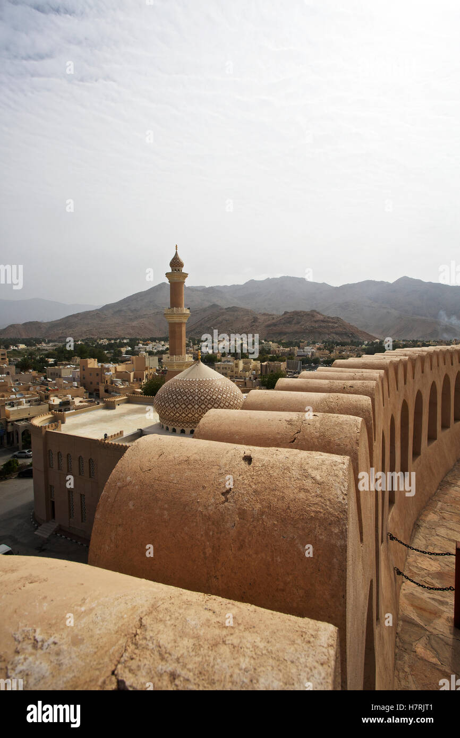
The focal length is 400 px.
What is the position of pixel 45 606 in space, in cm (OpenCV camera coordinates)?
(-77, 99, 166)

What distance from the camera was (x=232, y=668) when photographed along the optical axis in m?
1.41

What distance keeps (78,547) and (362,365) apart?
12535 millimetres

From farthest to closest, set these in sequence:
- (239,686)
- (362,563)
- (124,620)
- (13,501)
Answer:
(13,501)
(362,563)
(124,620)
(239,686)

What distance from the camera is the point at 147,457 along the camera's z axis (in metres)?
3.05

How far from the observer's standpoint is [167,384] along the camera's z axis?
1436 centimetres

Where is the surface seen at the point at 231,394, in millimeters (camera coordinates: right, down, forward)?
(46, 881, 13859)

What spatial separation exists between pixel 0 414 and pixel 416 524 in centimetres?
2789

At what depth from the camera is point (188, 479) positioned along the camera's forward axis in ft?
8.94

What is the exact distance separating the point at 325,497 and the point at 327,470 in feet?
0.70

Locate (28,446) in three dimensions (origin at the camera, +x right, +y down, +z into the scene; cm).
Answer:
(-1410, 541, 2775)

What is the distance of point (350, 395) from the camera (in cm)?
490

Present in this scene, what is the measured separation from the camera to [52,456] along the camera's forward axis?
52.4 feet

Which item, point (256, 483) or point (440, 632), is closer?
point (256, 483)

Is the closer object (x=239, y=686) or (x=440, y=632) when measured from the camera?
(x=239, y=686)

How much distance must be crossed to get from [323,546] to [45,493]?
663 inches

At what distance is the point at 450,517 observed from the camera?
31.8 feet

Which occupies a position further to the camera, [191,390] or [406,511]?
[191,390]

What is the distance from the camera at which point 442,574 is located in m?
7.58

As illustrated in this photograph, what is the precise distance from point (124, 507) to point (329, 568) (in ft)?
4.74

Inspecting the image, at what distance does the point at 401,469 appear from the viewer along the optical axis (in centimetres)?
909

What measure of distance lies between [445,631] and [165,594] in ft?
21.2

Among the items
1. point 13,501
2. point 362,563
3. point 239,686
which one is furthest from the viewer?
point 13,501
